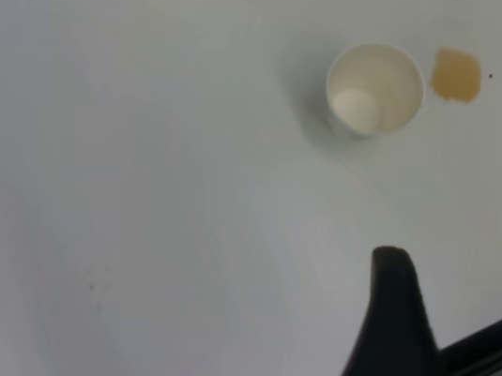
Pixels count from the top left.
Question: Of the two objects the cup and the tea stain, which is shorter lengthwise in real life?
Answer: the tea stain

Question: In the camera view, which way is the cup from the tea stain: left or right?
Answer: left

